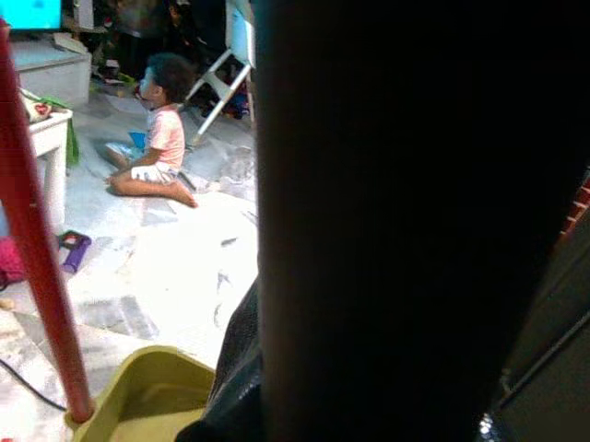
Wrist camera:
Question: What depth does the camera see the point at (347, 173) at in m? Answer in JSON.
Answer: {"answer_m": 0.060}

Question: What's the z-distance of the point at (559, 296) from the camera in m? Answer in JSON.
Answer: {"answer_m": 0.528}

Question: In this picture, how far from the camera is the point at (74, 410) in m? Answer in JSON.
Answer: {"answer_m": 0.449}

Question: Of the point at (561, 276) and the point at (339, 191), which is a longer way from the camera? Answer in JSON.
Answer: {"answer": "point at (561, 276)"}

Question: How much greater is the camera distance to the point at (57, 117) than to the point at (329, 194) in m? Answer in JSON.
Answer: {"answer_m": 0.942}

